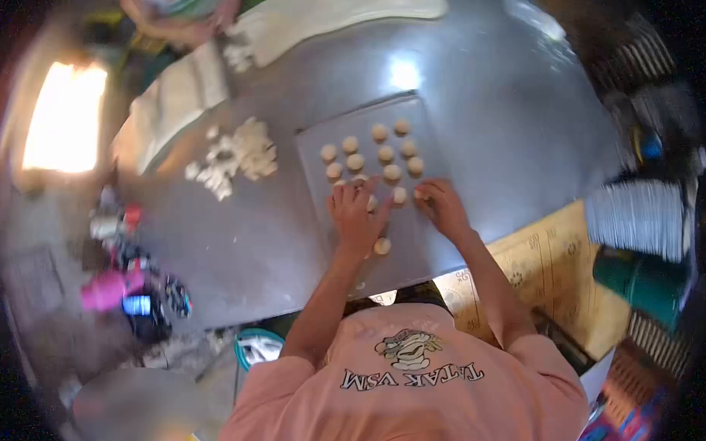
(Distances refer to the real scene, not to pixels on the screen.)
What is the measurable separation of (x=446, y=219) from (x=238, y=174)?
0.576 meters

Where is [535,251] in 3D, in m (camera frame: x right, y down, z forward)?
(1.383, 0.228, 1.376)

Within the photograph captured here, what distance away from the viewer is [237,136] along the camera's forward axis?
0.619 meters

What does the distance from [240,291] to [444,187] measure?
0.674 metres

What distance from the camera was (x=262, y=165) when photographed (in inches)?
23.98

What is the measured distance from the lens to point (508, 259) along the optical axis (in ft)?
4.649

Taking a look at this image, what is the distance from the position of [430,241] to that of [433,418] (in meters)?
0.475

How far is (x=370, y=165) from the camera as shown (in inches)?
21.11

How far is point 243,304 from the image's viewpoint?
69.5 centimetres

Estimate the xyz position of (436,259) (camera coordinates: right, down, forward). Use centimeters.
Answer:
(21.8, 10.0, 58.2)

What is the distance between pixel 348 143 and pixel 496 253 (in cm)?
140.5

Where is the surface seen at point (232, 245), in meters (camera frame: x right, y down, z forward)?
(-0.376, 0.075, 0.665)

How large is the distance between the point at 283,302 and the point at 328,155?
17.63 inches

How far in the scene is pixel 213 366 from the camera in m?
1.174

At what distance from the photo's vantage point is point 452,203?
1.535 feet

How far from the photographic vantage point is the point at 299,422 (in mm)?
182

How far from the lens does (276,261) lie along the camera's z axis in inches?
25.46
